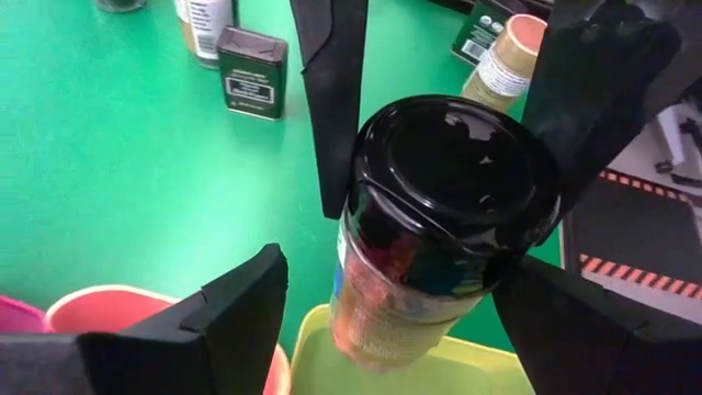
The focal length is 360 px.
Q: Are the gripper fingertips closer than 0.03 m to the spice jar at (x=450, y=209)? Return a boolean.
A: false
